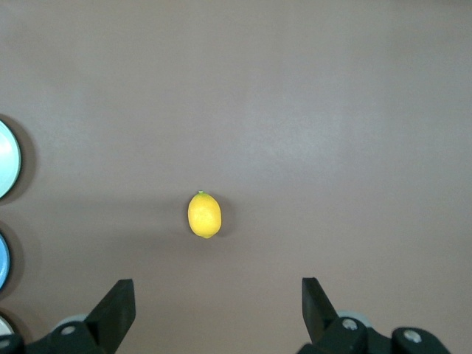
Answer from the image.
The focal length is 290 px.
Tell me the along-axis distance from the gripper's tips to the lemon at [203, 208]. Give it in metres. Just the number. 0.377
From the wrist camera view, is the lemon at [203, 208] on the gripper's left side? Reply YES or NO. YES
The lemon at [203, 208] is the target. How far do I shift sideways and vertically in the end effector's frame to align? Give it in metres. left by 0.050, down by 0.041
